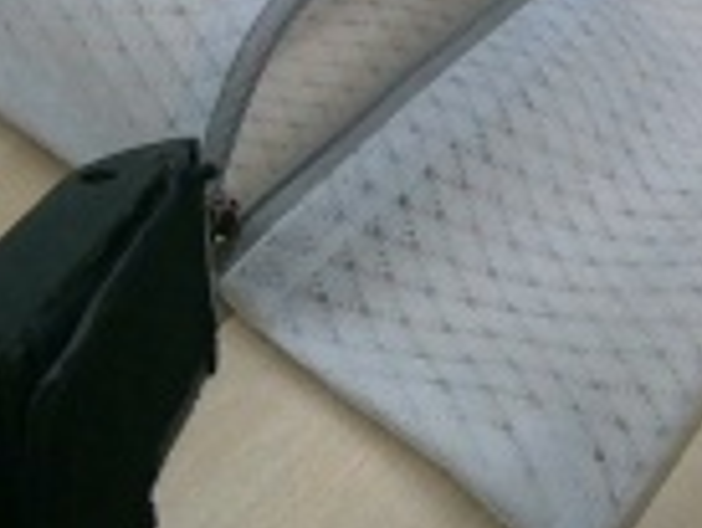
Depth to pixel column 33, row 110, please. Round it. 22 cm
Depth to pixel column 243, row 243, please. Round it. 20 cm
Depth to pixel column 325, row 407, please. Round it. 18 cm
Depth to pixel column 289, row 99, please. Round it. 21 cm
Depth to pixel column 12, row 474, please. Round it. 7 cm
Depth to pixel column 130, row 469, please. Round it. 9 cm
